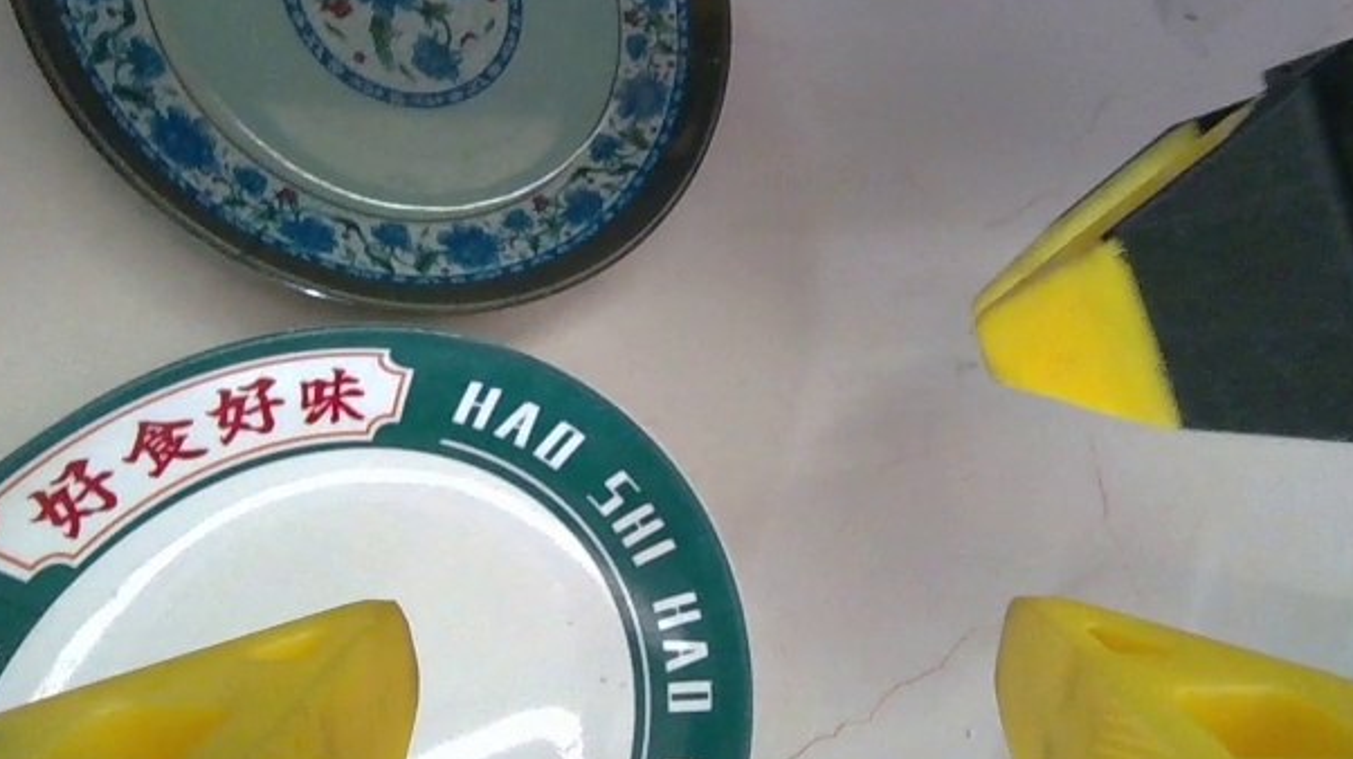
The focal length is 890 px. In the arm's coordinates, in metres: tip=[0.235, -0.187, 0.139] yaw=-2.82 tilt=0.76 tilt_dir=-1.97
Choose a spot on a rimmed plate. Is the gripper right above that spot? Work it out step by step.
Rimmed plate: at (277, 479)
Where the gripper would land: (423, 521)
Offset right in the image ~ -0.030 m
Offset up in the image ~ 0.011 m
Image right, in the arm's axes = (cos(yaw), sin(yaw)) = (cos(-2.82), sin(-2.82)) = (-0.949, -0.316)
Image up, in the arm's axes = (-sin(yaw), cos(yaw)) = (0.316, -0.949)
Move = offset right * image right + offset up * image up = -0.030 * (-0.949, -0.316) + 0.011 * (0.316, -0.949) = (0.032, -0.001) m
Goal = tip + move = (0.235, -0.187) + (0.032, -0.001) = (0.267, -0.188) m
Length of the move = sqrt(0.032**2 + (-0.001)**2) = 0.032 m
Lined up (within 0.02 m)? 0.032 >= 0.02, so no
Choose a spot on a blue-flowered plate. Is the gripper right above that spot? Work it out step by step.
Blue-flowered plate: at (392, 30)
Where the gripper would land: (423, 521)
Offset right in the image ~ -0.009 m
Offset up in the image ~ 0.108 m
Image right, in the arm's axes = (cos(yaw), sin(yaw)) = (cos(-2.82), sin(-2.82)) = (-0.949, -0.316)
Image up, in the arm's axes = (-sin(yaw), cos(yaw)) = (0.316, -0.949)
Move = offset right * image right + offset up * image up = -0.009 * (-0.949, -0.316) + 0.108 * (0.316, -0.949) = (0.043, -0.100) m
Goal = tip + move = (0.235, -0.187) + (0.043, -0.100) = (0.278, -0.287) m
Length of the move = sqrt(0.043**2 + (-0.100)**2) = 0.109 m
Lined up (within 0.02 m)? 0.109 >= 0.02, so no
